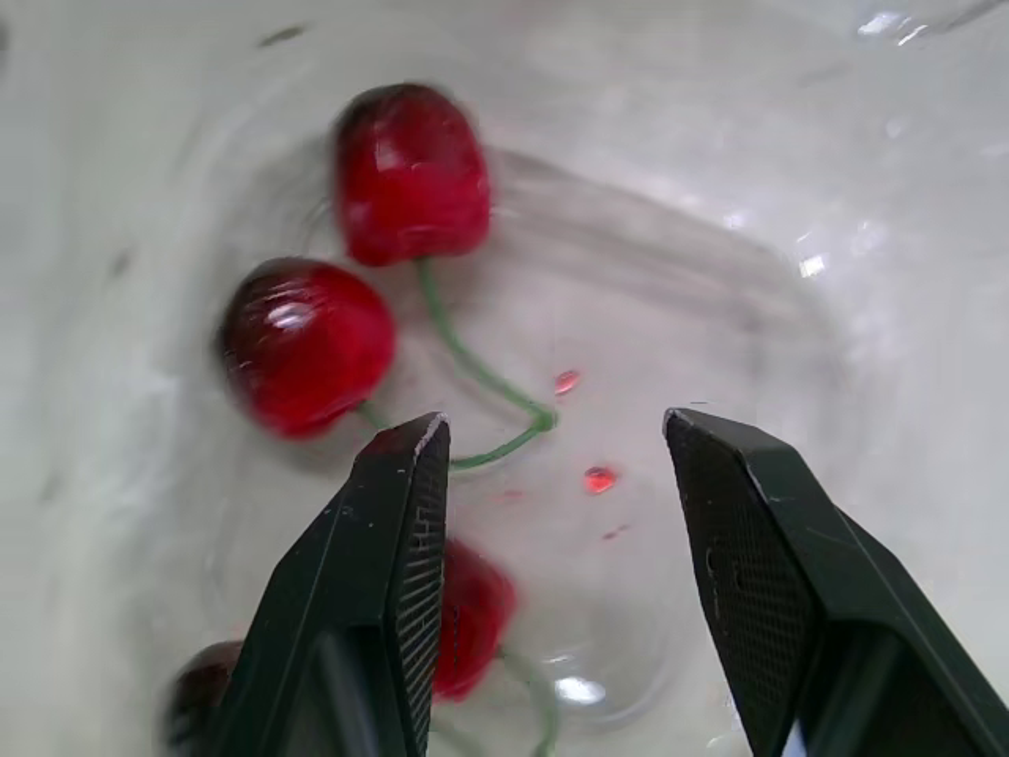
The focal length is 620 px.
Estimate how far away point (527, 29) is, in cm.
12.1
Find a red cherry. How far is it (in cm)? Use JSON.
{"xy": [306, 338], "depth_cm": 10.0}
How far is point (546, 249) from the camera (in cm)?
12.7
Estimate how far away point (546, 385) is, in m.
0.128
